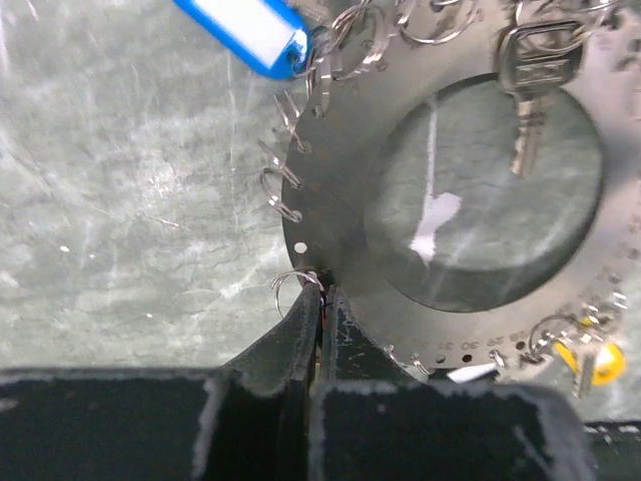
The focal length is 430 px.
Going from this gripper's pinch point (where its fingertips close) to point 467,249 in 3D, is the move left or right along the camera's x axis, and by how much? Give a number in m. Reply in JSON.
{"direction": "right", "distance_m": 0.056}

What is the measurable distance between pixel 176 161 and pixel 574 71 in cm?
13.7

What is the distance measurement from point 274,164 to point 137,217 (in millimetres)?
60

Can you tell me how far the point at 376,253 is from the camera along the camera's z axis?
0.174 metres

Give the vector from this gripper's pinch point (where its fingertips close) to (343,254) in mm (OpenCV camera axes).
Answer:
(6, -13, 17)

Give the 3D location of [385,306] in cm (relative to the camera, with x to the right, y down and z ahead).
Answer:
(2.7, 2.7, 17.7)

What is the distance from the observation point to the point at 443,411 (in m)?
0.032

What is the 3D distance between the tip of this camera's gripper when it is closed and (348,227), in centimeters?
2.8

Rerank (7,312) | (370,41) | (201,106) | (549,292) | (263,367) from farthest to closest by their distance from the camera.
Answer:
(7,312) > (549,292) > (201,106) > (370,41) > (263,367)

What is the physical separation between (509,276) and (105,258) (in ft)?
0.553

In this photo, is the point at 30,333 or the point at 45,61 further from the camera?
the point at 30,333

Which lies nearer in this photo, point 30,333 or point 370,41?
point 370,41

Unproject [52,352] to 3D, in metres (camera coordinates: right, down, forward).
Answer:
(-0.130, 0.054, 0.217)

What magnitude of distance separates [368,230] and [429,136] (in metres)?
0.043

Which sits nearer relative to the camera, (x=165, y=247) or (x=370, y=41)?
(x=370, y=41)

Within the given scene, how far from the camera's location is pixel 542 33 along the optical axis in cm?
12.3

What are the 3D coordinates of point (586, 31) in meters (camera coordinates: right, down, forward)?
(0.079, -0.062, 0.122)

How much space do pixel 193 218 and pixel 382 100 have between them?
3.37 inches

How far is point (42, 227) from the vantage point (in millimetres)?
180

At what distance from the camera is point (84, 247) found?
0.183 m

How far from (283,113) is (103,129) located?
0.213 ft

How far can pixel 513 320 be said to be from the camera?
17.9cm

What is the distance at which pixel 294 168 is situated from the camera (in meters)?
0.150

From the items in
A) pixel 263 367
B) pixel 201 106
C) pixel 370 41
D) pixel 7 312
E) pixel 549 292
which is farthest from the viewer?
pixel 7 312

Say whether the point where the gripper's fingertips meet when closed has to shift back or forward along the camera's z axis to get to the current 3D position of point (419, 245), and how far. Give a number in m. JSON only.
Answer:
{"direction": "forward", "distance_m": 0.022}

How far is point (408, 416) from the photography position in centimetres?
3.2

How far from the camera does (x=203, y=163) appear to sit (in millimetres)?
161
